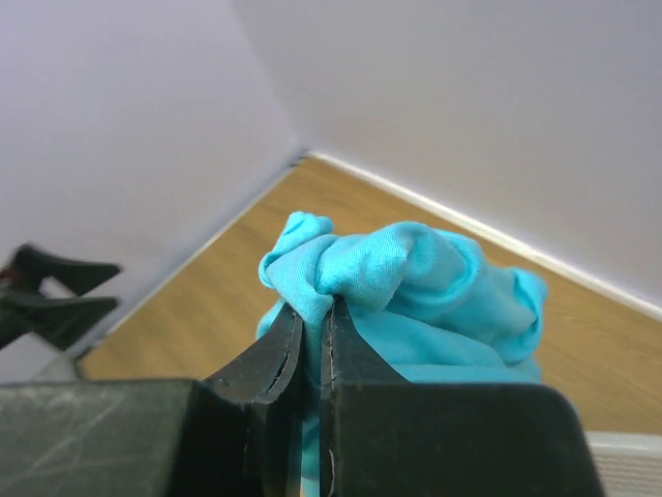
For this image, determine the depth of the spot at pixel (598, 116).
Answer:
Roughly 17.2 inches.
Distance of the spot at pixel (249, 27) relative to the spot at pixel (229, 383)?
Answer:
37.2 inches or so.
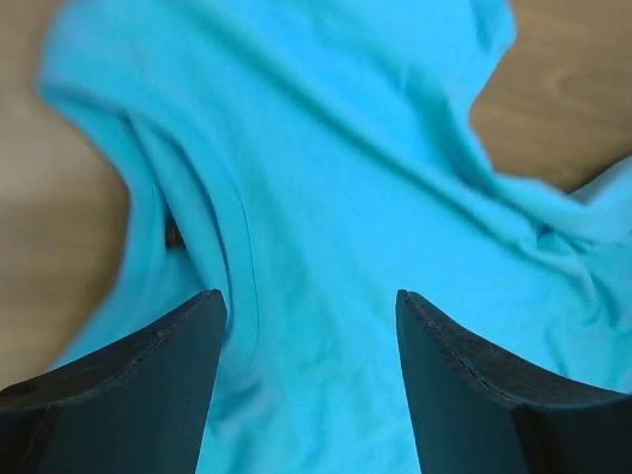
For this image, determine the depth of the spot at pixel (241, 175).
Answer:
Roughly 9.9 inches.
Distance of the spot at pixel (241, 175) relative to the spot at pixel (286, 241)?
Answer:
1.7 inches or so.
